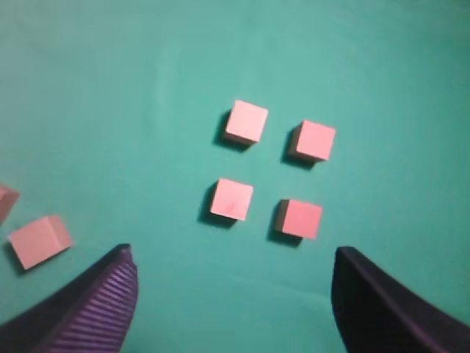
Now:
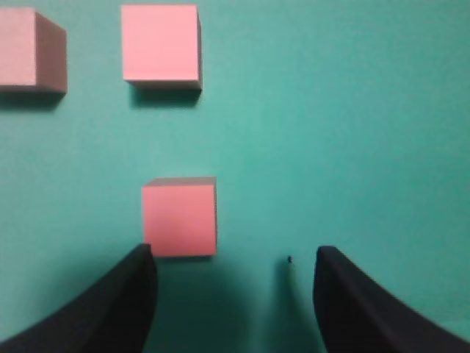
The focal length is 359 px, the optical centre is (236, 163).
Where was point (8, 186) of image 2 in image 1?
[211, 184]
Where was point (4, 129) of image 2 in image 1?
[219, 156]
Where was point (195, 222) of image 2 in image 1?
[311, 225]
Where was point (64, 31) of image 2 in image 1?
[266, 123]
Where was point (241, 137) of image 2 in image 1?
[326, 195]
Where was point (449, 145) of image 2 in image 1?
[418, 230]
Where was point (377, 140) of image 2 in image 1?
[387, 217]
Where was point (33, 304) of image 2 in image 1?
[202, 248]
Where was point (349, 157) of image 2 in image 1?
[372, 221]
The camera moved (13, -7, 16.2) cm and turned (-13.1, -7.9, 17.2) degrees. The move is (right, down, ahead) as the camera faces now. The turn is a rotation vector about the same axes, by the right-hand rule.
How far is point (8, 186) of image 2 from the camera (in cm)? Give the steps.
In image 1: (211, 184)
Lens distortion: small
With the camera's turn undone = (211, 184) rotated by (13.1, 7.9, -17.2) degrees = (255, 102)
Parallax in x = 255 − 8 = 247 px
Pixels from centre = 255 − 236 = 19 px
Depth = (focal length × move right − pixels from centre × move ahead) / parallax = (359 × 13 − 19 × 16.2) / 247 = (4667 − 307.8) / 247 = 4359.2 / 247 = 17.6 cm
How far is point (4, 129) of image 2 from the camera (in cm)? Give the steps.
In image 1: (219, 156)
Lens distortion: small
With the camera's turn undone = (219, 156) rotated by (13.1, 7.9, -17.2) degrees = (254, 71)
Parallax in x = 254 − 4 = 250 px
Pixels from centre = 254 − 236 = 18 px
Depth = (focal length × move right − pixels from centre × move ahead) / parallax = (359 × 13 − 18 × 16.2) / 250 = (4667 − 291.6) / 250 = 4375.4 / 250 = 17.5 cm
